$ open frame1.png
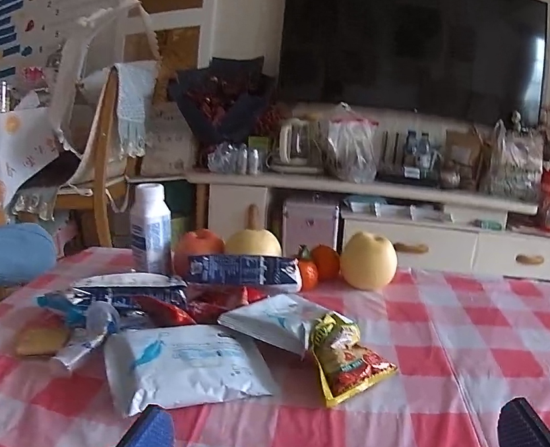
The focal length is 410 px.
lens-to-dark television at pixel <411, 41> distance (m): 1.60
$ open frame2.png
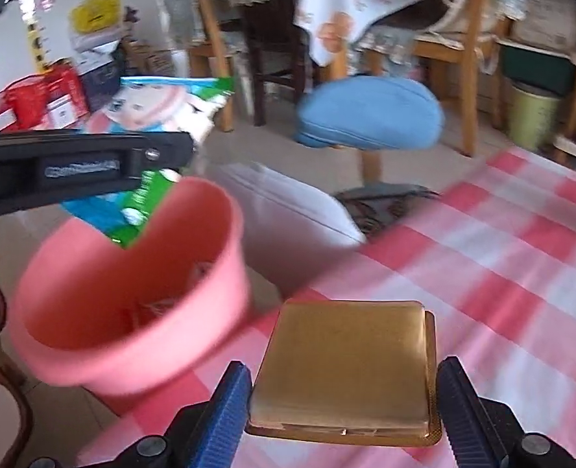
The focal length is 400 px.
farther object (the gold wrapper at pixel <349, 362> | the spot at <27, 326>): spot at <27, 326>
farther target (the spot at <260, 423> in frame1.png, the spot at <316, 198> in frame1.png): spot at <316, 198> in frame1.png
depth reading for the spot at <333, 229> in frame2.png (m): 0.37
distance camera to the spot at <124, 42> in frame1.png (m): 1.83
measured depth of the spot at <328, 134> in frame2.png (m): 0.68
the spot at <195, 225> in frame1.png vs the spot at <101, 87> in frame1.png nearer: spot at <101, 87> in frame1.png
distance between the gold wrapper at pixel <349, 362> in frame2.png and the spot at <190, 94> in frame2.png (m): 0.16
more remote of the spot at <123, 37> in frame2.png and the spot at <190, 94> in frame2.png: spot at <123, 37> in frame2.png
